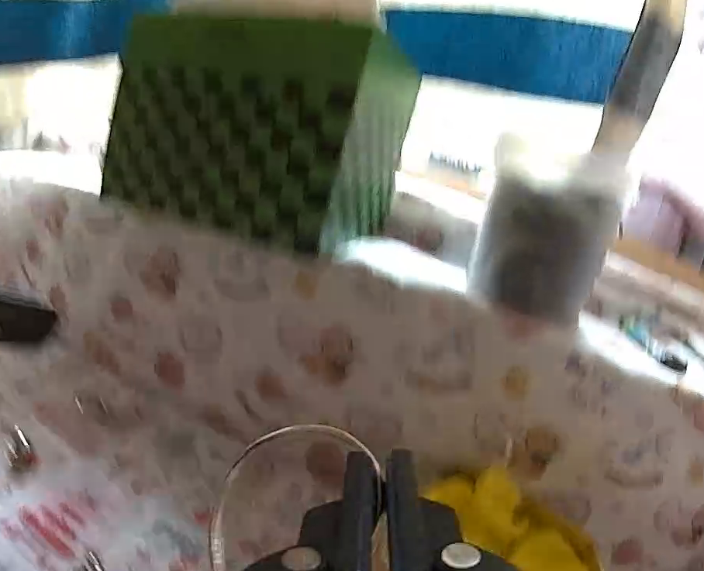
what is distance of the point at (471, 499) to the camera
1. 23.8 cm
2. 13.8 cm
1
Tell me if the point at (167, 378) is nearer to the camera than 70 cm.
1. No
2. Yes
2
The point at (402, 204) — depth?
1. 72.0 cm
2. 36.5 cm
2
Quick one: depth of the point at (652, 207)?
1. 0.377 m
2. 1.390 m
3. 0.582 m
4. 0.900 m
1
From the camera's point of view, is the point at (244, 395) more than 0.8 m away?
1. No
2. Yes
1
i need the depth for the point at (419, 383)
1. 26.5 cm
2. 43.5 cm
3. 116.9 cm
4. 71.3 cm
1
